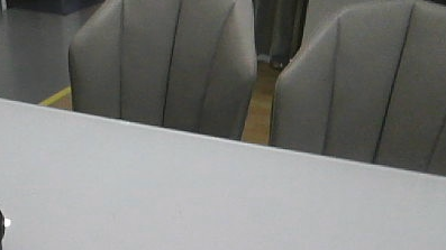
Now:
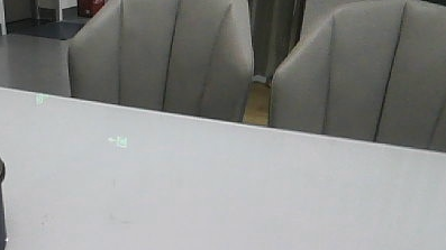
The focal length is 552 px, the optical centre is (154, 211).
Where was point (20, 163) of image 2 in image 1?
[21, 193]
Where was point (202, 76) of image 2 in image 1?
[204, 77]
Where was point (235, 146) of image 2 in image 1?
[236, 169]
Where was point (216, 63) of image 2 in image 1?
[218, 65]
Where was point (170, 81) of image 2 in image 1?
[172, 80]
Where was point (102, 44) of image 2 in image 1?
[103, 43]
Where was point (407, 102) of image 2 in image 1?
[411, 108]
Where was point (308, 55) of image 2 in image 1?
[312, 60]
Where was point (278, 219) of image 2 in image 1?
out of view
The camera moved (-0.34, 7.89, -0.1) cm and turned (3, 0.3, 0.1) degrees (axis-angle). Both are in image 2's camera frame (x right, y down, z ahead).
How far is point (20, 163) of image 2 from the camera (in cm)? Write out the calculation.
Match in image 1: (21, 193)
Lens distortion: small
Without the rotation = (21, 193) rotated by (-3, -0.3, -0.1) degrees = (18, 222)
Shift in y = 222 - 163 = 59 px
Pixels from centre = 222 - 211 = 11 px
Depth = (focal length * move down - pixels from centre * move ahead) / shift = (552 * 7.89 - 11 * (-0.1)) / 59 = (4355.28 - (-1.1)) / 59 = 4356.38 / 59 = 73.8 cm
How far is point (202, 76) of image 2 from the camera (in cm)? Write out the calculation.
Match in image 1: (204, 77)
Lens distortion: small
Without the rotation = (204, 77) rotated by (-3, -0.3, -0.1) degrees = (200, 107)
Shift in y = 107 - 76 = 31 px
Pixels from centre = 107 - 211 = -104 px
Depth = (focal length * move down - pixels from centre * move ahead) / shift = (552 * 7.89 - (-104) * (-0.1)) / 31 = (4355.28 - 10.4) / 31 = 4344.88 / 31 = 140.2 cm
